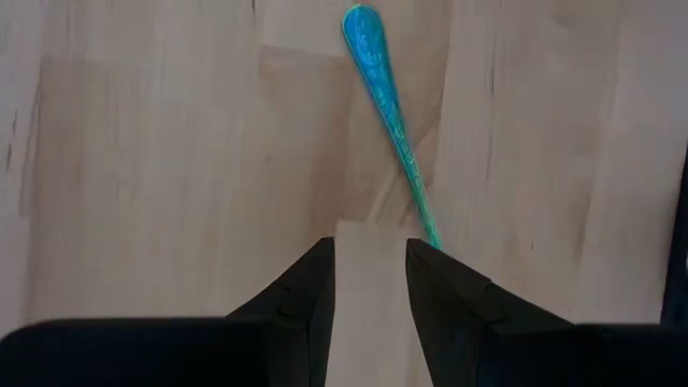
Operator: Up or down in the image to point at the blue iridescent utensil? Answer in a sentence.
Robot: In this camera frame, the fingers aim at the blue iridescent utensil once they move up.
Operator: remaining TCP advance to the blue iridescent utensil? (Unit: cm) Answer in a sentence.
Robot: Moving straight along its axis, the tool tip reaches the level of the blue iridescent utensil after 8.9 centimeters.
